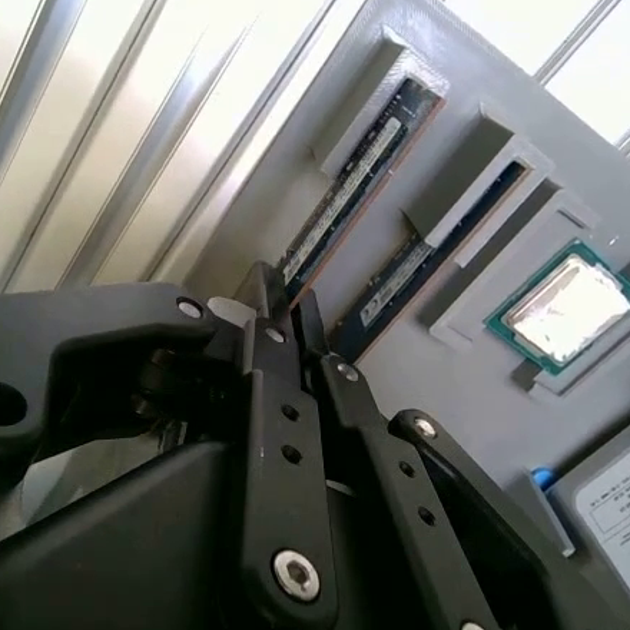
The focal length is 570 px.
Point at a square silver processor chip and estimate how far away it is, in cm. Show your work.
Location: (577, 301)
Endpoints: (527, 345), (610, 274)
Apparent span = √((610 − 527)² + (345 − 274)²) = 109 px
True span ≈ 3.3 cm
Distance from the camera = focal length × true span / apparent span = 570 × 3.3 / 109 = 17.3 cm
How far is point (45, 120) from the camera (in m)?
0.167
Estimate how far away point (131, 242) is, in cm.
18.6
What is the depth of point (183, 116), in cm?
16.6
